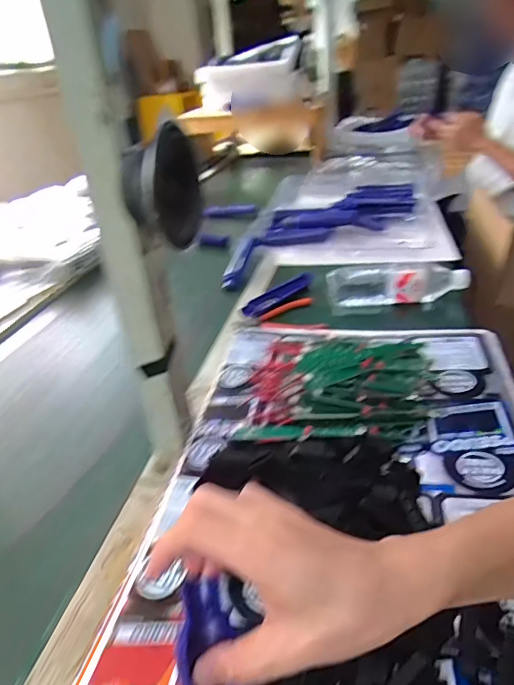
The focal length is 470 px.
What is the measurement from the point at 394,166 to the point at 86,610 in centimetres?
160.8

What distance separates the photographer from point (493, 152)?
1.311 m

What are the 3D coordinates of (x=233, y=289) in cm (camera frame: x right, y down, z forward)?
(-4.8, -10.6, 93.6)

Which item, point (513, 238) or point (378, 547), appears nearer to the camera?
point (378, 547)

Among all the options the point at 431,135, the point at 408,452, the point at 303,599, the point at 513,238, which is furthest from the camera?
the point at 431,135

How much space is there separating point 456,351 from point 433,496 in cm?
25.9

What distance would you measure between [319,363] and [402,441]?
0.410 feet

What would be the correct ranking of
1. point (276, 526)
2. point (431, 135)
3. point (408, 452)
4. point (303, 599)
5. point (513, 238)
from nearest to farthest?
point (303, 599) → point (276, 526) → point (408, 452) → point (513, 238) → point (431, 135)

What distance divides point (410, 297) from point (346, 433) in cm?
38.4

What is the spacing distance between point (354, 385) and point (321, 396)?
0.140ft

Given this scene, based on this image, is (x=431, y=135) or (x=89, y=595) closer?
(x=89, y=595)

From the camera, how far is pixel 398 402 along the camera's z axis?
1.740 ft

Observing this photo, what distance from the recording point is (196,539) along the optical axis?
26.0cm

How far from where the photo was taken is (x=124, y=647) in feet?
1.166

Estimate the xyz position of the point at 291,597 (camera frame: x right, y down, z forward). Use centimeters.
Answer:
(1.8, 13.4, 24.8)

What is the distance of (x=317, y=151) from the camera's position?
87.50 inches

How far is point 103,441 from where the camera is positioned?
0.552 meters

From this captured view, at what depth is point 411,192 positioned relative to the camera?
3.904ft

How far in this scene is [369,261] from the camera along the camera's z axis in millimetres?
950

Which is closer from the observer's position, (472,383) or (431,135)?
(472,383)

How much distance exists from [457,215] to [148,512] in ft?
4.608

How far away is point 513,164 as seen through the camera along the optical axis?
131.9cm

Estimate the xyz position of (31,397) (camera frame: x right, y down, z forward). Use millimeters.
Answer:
(-310, 75, 648)
